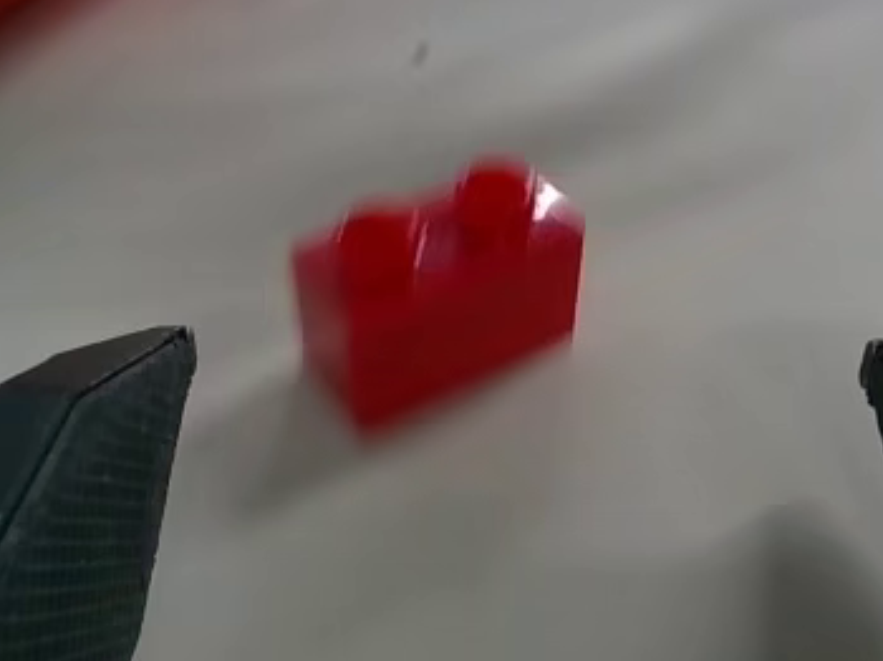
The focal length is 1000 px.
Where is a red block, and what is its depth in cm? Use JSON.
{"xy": [427, 291], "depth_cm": 11.1}
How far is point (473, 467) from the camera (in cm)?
11.9
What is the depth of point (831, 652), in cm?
9.7
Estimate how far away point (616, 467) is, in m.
0.118
